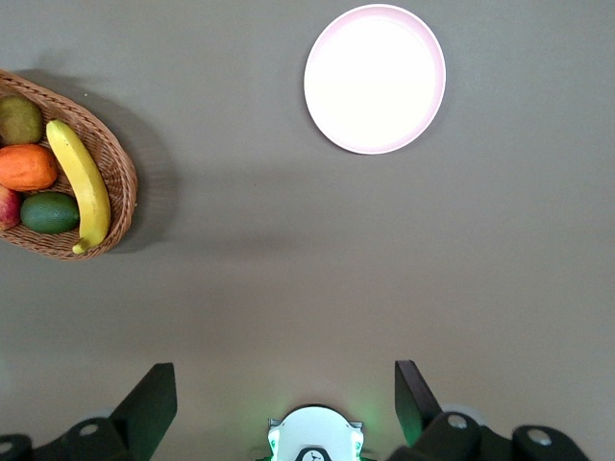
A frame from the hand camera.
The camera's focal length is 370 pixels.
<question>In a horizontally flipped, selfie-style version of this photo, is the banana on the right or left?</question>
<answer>right</answer>
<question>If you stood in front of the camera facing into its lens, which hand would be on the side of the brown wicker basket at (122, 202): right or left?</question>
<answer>right</answer>
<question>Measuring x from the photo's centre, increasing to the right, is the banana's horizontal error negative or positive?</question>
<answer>negative</answer>
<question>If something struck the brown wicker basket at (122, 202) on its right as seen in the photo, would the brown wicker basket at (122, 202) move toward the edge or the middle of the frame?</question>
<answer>the edge</answer>
